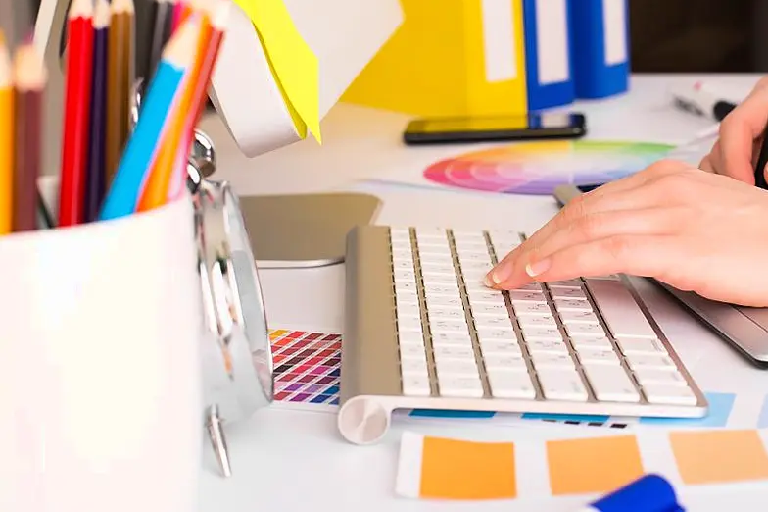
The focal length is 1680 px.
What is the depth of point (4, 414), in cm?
48.4
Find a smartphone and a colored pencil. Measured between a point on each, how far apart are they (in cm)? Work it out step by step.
Smartphone: pixel (495, 128), depth ≈ 118.8 cm
Colored pencil: pixel (75, 106), depth ≈ 50.3 cm
Offset in the image plane ≈ 11.2 cm
Depth offset = 118.8 − 50.3 = 68.5 cm
Total distance = √(offset in the image plane² + depth offset²) = √(11.2² + 68.5²) = 69.4 cm
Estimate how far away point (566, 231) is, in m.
0.736
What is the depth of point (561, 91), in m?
1.315
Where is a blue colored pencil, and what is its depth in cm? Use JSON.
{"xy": [152, 124], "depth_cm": 48.6}
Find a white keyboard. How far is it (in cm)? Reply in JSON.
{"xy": [509, 333], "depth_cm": 67.7}
